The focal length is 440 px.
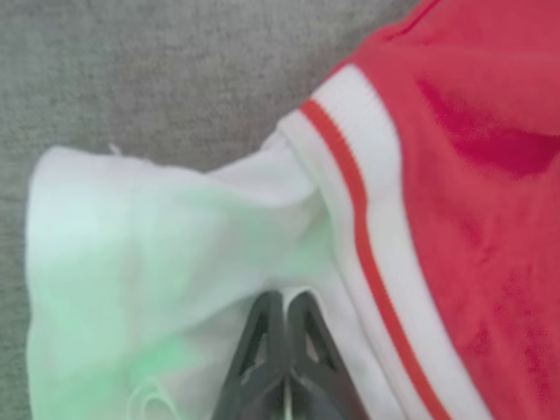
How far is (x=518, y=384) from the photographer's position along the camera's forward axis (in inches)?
4.30

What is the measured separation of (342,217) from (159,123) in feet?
0.170

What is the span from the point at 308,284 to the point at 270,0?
0.074m

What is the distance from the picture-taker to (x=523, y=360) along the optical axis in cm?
11.2

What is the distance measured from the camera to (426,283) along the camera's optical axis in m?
0.114

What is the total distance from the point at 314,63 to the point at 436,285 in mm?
66

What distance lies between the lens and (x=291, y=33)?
0.116 m

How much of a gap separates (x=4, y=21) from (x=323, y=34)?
0.081m

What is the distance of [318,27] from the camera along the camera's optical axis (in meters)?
0.116

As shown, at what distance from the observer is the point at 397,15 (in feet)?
0.386

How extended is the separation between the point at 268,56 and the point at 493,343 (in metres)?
0.095

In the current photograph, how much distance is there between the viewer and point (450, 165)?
0.358ft

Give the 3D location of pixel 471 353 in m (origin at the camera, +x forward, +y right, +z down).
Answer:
(0.109, 0.048, 0.037)

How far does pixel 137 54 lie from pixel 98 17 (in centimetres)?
1.4

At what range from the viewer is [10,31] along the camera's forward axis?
113 mm

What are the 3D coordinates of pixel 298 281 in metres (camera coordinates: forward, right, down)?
(0.112, 0.005, 0.018)

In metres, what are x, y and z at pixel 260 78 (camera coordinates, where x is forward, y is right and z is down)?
(0.115, -0.005, -0.033)

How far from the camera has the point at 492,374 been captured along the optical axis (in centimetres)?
10.8
